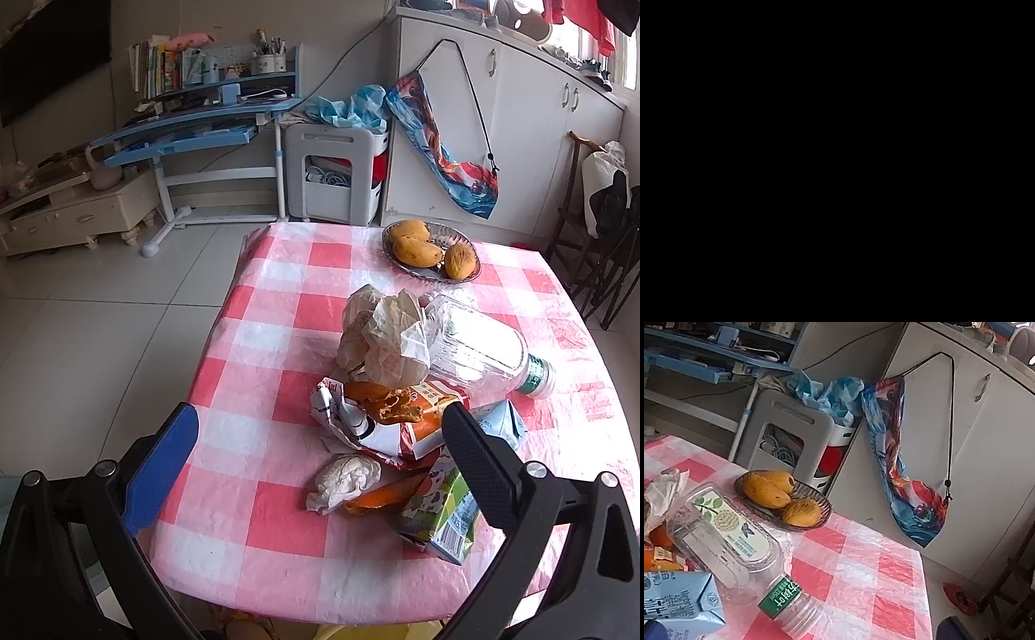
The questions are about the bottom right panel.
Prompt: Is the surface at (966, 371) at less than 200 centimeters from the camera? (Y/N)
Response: Y.

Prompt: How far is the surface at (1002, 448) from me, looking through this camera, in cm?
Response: Depth: 124.6 centimeters.

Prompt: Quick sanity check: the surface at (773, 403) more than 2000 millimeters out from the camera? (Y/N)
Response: N.

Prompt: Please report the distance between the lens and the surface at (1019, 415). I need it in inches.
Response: 47.2 inches, roughly.

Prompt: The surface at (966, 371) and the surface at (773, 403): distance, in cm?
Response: Best guess: 77.5 centimeters.

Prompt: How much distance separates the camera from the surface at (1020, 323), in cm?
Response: Somewhere near 149.0 centimeters.

